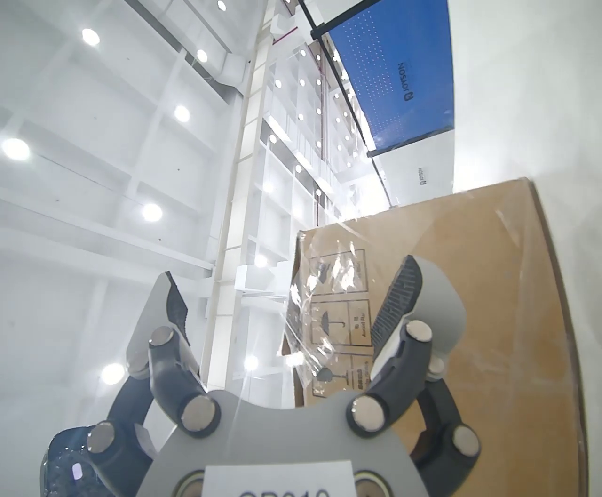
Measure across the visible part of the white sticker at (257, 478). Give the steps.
Physical span ≈ 3.2 cm
Endpoints: (203, 478), (353, 478)
Apparent span = 353 − 203 = 150 px
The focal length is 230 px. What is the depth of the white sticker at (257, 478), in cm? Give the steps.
Distance from the camera = focal length × physical span ÷ apparent span = 230 × 3.2 ÷ 150 = 4.9 cm
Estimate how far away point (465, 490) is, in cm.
10.3
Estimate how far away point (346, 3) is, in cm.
153.1
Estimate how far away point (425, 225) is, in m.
0.144
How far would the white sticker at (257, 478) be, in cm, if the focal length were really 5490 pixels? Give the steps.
Distance from the camera = focal length × physical span ÷ apparent span = 5490 × 3.2 ÷ 150 = 117.1 cm
